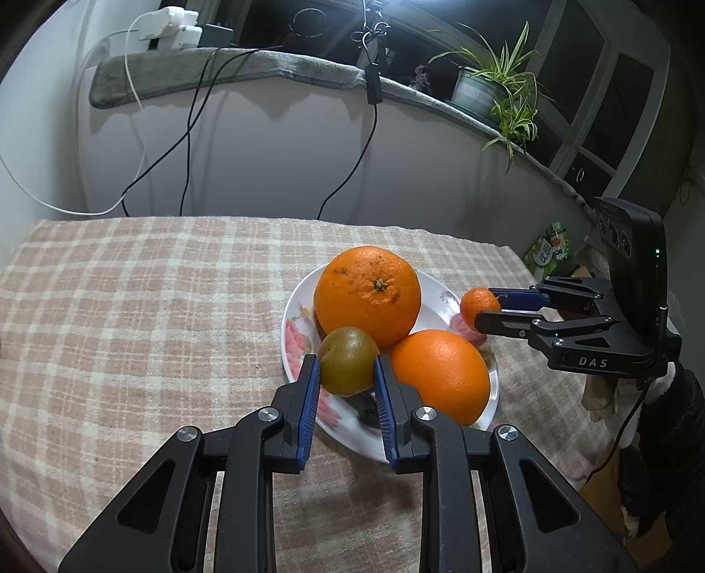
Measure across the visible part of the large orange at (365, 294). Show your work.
Physical span ≈ 7.1 cm
Endpoints: (319, 280), (419, 311)
Apparent span = √((419 − 319)² + (311 − 280)²) = 105 px
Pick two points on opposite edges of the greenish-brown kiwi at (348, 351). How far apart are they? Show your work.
Physical span ≈ 3.4 cm
Endpoints: (339, 395), (354, 327)
Apparent span = √((354 − 339)² + (395 − 327)²) = 70 px
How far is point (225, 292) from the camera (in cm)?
21.5
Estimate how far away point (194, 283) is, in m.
0.210
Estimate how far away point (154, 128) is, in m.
0.281
